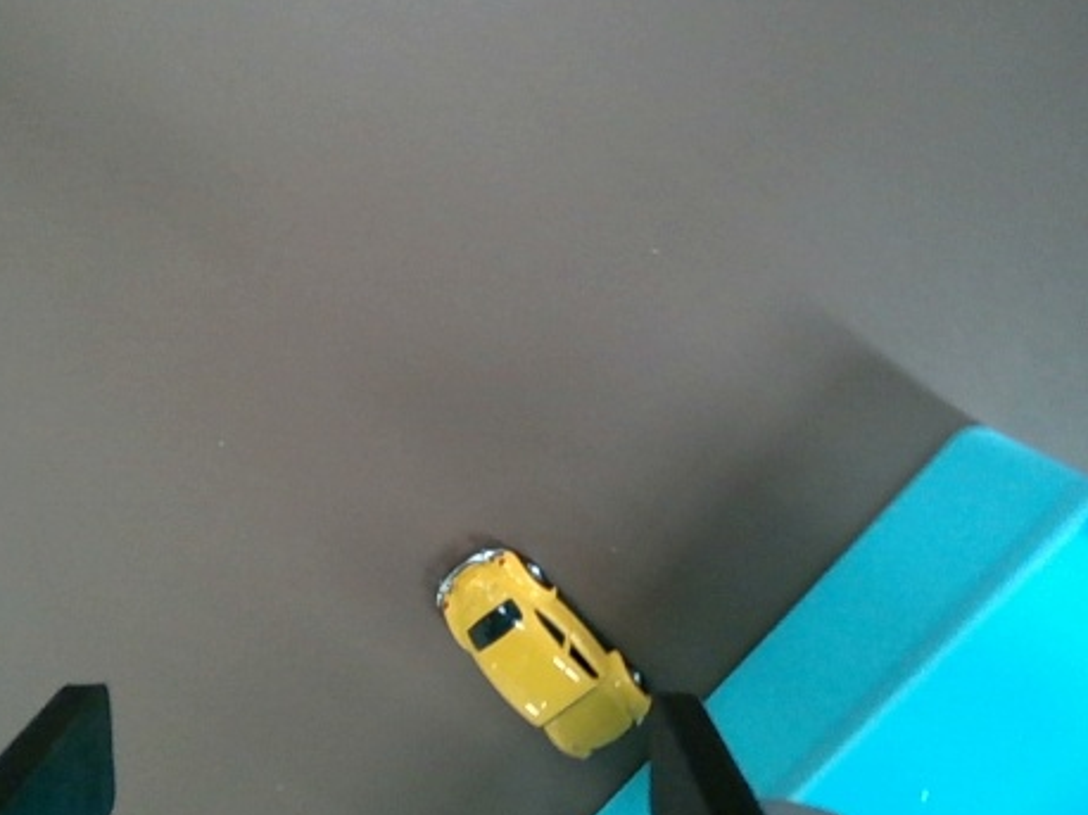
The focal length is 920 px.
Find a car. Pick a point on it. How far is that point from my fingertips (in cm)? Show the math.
Where the fingertips would meet: at (389, 711), depth: about 16.4 cm
Car: at (542, 649), depth: about 38.8 cm
Forward = object depth - fingertip depth = 38.8 - 16.4 = 22.4 cm
Right of the fingertips: about 5.0 cm
Down from the fingertips: about 5.5 cm
Straight-line distance = sqrt(forward^2 + right^2 + down^2) = sqrt(22.4^2 + 5.0^2 + 5.5^2) = 23.6 cm
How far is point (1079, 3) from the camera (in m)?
0.339
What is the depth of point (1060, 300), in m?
0.367
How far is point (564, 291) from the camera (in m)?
0.381
